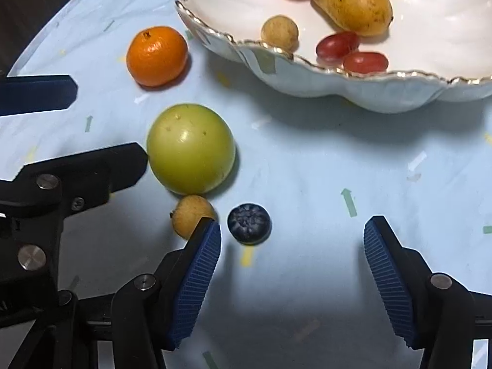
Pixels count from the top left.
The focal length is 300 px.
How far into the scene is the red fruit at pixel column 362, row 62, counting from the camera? 7.4 inches
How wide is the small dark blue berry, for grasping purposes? 0.8 inches
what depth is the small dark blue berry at 5.7 inches
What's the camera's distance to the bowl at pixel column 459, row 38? 8.5 inches
